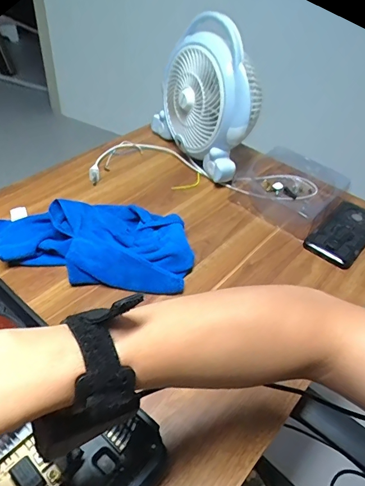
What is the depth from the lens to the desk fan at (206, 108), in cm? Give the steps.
Opposite edges: (237, 26), (185, 154)
Physical size across the view ≈ 27.8 cm
Size in the image = sqrt((237 - 185)^2 + (154 - 26)^2) = 138 px
Focal length ≈ 390 px
Depth = focal length * physical size / size in the image = 390 * 27.8 / 138 = 78.6 cm
